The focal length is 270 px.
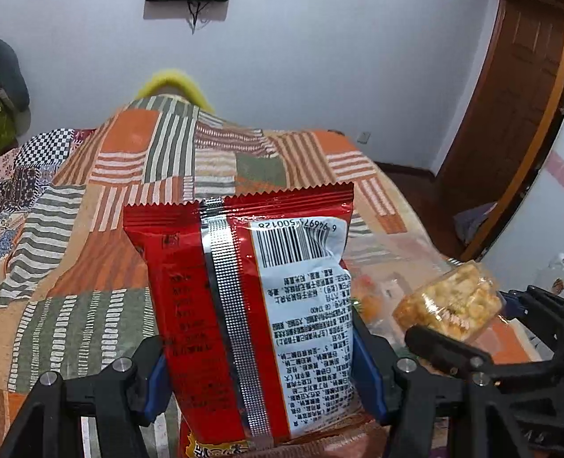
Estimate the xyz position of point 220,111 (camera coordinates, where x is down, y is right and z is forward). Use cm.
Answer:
(-66.7, -33.8, 140.5)

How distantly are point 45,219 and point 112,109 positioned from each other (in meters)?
1.15

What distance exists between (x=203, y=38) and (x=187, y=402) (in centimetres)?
148.0

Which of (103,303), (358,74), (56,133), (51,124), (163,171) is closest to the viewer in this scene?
(103,303)

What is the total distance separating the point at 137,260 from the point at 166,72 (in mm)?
1273

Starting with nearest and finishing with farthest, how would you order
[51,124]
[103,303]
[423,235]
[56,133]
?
[103,303] → [423,235] → [56,133] → [51,124]

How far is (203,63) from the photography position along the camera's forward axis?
118.4 centimetres

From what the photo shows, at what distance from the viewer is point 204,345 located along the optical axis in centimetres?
8.2

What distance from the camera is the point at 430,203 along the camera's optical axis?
73.32 inches

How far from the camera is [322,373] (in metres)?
0.09

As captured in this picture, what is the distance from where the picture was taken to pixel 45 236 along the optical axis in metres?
0.33

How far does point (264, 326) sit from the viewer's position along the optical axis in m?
0.08

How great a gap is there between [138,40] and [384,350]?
1.52 m

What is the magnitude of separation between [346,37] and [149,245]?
166.5 centimetres

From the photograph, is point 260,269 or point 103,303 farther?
point 103,303

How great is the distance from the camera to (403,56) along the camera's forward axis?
1.38 meters

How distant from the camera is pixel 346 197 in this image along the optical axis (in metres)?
0.11

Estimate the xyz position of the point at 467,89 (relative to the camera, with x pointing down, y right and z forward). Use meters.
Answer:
(-1.139, 1.507, 1.611)

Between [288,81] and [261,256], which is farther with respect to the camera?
[288,81]

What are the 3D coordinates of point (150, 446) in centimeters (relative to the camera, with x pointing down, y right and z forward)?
(17.4, -10.3, 14.7)

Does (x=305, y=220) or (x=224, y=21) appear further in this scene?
(x=224, y=21)

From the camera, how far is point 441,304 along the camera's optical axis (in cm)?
13.6
